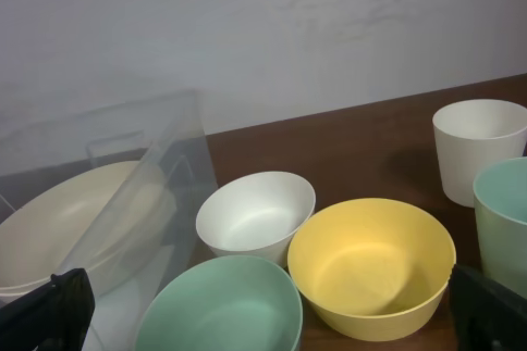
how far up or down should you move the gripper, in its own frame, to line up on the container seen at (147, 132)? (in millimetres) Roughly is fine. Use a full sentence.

The gripper's vertical error to the container seen at (147, 132), expressed in its own frame, is 82mm down.

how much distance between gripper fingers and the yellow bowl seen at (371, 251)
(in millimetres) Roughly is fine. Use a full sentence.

The separation between the fingertips and the yellow bowl seen at (371, 251) measures 247mm.

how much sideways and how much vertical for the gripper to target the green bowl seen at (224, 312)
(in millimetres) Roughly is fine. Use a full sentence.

The lateral and vertical move bringing the gripper in line with the green bowl seen at (224, 312) is 32mm to the left and 170mm down.

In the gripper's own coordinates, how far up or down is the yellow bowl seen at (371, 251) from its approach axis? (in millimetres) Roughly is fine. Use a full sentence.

In the gripper frame, the vertical correction needed to align with the yellow bowl seen at (371, 251) is 136mm down.

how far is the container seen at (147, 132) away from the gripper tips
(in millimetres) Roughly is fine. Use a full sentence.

Measured at the fingertips, my distance to the container seen at (147, 132) is 381mm.

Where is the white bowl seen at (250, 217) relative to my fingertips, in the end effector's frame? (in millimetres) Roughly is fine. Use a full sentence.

The TCP reaches the white bowl seen at (250, 217) after a tool-frame translation of 14mm to the left, 156mm down and 264mm forward.

